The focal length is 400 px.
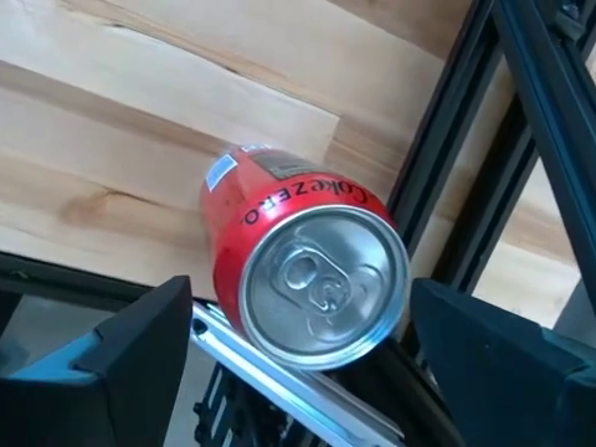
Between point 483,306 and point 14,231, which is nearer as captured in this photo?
point 483,306

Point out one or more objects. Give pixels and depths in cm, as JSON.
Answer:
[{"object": "red canned beverage", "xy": [291, 236], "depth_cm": 11.7}]

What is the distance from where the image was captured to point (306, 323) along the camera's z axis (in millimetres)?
126

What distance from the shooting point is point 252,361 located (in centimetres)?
22.4

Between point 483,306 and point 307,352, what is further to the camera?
point 307,352

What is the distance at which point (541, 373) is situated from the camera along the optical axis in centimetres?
6.4

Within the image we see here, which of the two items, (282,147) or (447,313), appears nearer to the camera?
(447,313)

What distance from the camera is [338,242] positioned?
0.123 meters

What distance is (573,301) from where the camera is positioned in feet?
1.046

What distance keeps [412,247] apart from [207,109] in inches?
5.74

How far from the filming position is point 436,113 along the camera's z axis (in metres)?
0.242

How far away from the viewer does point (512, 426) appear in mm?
71

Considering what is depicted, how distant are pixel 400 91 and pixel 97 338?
222mm

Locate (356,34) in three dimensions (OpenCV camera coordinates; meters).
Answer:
(0.032, -0.105, 0.225)

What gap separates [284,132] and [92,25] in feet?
0.361

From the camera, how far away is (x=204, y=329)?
9.34 inches

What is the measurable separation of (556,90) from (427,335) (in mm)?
146

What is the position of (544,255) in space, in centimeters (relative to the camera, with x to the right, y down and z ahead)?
(17.6, 2.3, 29.9)
